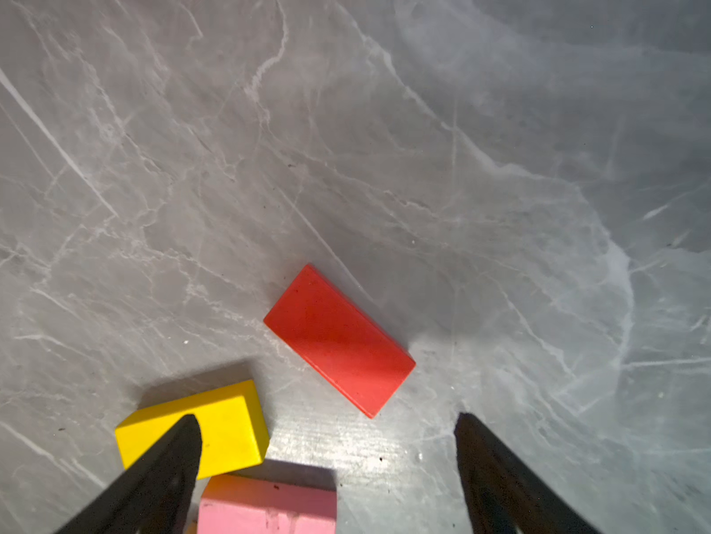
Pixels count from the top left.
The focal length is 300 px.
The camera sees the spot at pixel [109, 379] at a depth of fourteen centimetres.
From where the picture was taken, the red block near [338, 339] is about twelve centimetres away.
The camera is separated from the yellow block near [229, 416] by thirteen centimetres.
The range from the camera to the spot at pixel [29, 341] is thirteen centimetres.
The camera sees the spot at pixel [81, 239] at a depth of thirteen centimetres.
